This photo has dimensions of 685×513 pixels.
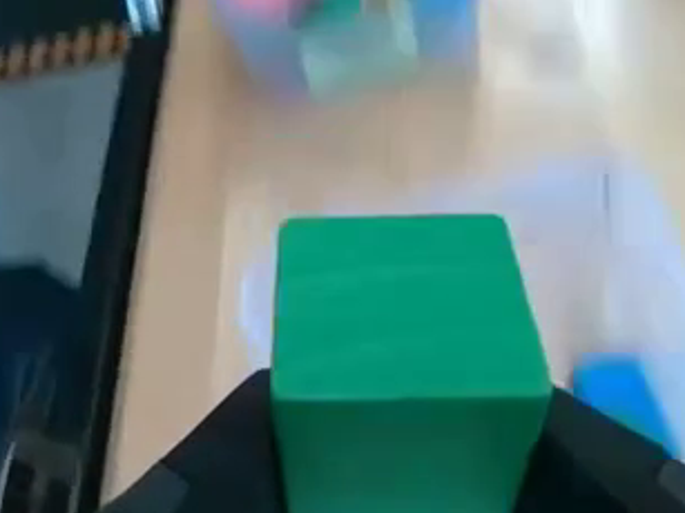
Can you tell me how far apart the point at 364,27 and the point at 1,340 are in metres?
0.244

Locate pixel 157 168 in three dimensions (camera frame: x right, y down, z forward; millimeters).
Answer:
(-103, -48, 403)

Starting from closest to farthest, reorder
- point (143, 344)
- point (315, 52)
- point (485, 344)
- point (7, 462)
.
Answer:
point (485, 344)
point (7, 462)
point (143, 344)
point (315, 52)

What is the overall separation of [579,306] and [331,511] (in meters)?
0.231

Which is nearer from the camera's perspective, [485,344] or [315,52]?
[485,344]

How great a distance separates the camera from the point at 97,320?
35.0 centimetres

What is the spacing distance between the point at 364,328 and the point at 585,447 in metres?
0.027

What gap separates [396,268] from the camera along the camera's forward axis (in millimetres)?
91

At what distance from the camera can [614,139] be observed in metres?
0.338

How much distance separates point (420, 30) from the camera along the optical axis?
39.0cm

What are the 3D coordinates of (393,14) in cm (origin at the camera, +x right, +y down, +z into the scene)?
(2.6, -12.2, 37.5)

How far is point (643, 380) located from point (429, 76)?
0.197m

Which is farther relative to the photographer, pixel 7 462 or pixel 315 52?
pixel 315 52

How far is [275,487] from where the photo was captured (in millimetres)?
82

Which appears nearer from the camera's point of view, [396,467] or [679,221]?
[396,467]

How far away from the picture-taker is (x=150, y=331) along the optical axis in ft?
1.144

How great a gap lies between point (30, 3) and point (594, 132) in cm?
40.0

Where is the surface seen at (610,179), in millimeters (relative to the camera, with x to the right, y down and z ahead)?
(119, -34, 327)

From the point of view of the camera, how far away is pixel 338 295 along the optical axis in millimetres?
88

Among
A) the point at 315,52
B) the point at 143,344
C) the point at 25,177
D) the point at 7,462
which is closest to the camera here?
the point at 7,462

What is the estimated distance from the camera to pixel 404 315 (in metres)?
0.085

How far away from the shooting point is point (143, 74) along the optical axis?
1.442ft

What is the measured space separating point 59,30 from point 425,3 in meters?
0.260
